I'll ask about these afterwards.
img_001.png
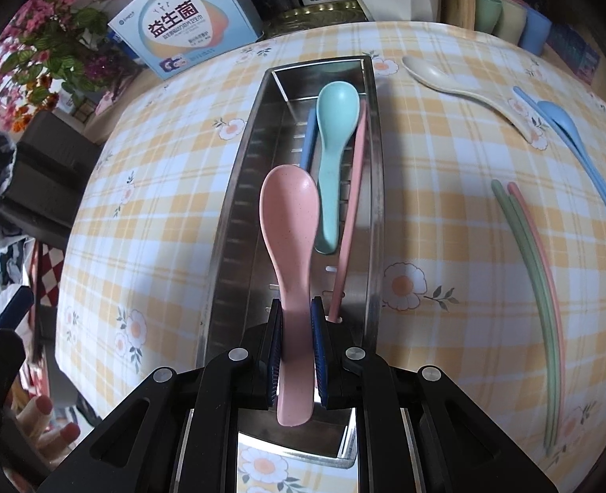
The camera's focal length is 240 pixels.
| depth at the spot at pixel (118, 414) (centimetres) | 4.0 |
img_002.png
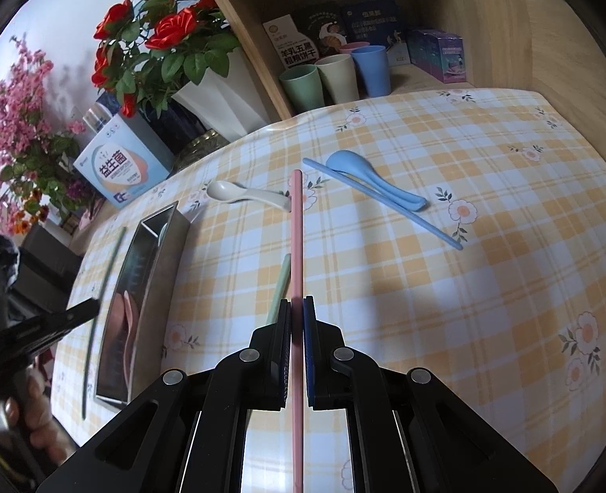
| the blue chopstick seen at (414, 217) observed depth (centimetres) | 20.8 |
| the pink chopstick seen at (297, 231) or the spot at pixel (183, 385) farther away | pink chopstick seen at (297, 231) |
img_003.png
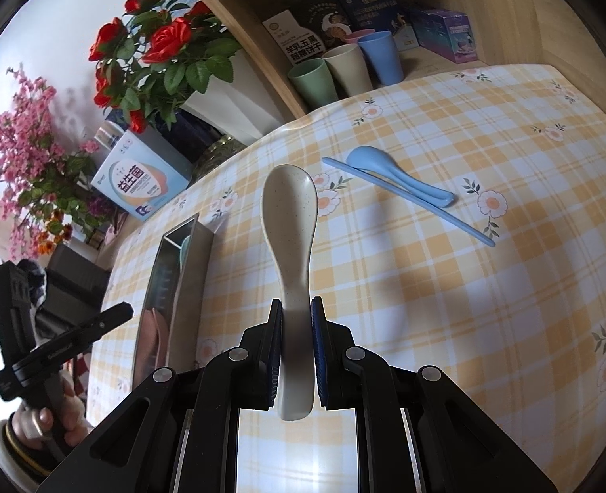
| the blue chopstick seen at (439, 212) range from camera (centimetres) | 18.9 |
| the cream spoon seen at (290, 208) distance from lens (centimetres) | 13.9 |
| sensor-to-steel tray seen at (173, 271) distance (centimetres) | 34.8 |
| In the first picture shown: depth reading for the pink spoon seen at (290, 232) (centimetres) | 14.0 |
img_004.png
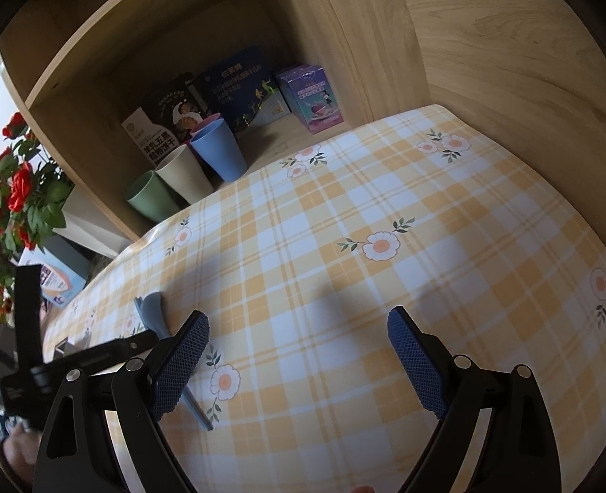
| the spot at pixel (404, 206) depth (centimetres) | 20.9 |
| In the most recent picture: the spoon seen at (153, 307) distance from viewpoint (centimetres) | 23.4 |
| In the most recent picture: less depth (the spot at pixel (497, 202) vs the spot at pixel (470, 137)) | spot at pixel (497, 202) |
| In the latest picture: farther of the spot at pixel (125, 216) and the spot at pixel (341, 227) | spot at pixel (125, 216) |
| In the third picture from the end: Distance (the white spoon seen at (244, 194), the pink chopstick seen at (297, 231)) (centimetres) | 17.0 |
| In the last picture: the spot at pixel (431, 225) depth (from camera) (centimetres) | 18.5 |
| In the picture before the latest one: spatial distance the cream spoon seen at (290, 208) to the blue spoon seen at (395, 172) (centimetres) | 14.3 |
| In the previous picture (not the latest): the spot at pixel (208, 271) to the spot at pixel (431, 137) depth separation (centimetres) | 7.1 |
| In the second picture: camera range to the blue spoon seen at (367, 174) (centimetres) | 25.1 |
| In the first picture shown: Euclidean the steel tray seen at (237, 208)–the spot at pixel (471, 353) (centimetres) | 17.7 |
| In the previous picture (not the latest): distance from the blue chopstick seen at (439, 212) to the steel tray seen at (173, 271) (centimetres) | 36.6 |
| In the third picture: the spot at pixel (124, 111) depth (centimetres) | 25.4 |
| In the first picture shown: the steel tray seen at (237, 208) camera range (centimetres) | 15.1 |
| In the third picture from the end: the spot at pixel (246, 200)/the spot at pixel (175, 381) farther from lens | spot at pixel (246, 200) |
